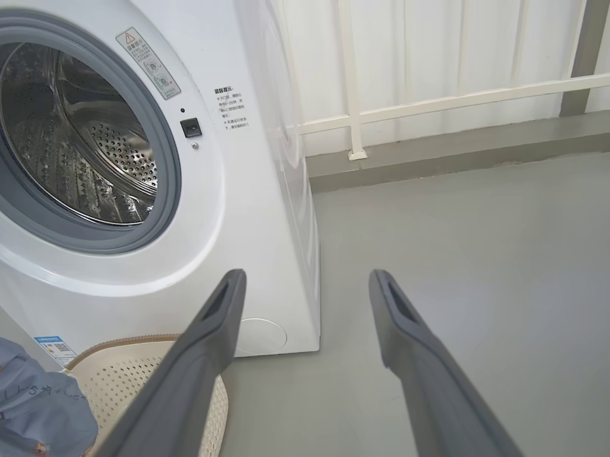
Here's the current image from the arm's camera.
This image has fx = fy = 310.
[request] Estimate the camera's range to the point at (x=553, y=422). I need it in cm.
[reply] around 40.6 centimeters
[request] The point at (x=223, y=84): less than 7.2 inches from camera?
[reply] no
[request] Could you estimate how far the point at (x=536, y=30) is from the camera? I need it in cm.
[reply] around 93.7 centimeters
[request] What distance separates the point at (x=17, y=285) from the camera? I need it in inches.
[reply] around 19.5 inches
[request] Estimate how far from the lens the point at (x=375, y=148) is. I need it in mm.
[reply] around 1221 millimeters
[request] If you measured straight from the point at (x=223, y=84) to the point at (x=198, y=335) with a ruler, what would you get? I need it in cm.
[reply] around 31.8 centimeters
